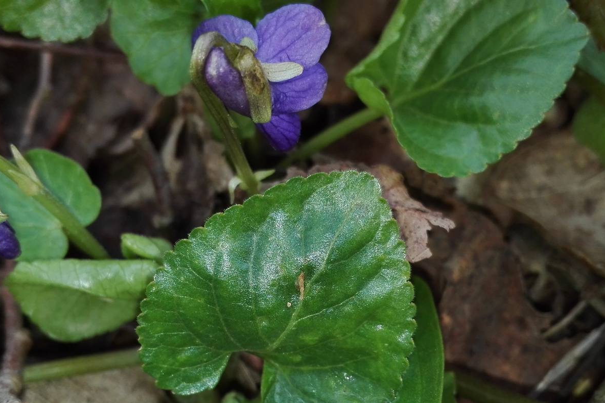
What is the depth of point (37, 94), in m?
0.204
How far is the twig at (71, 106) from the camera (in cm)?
20.6
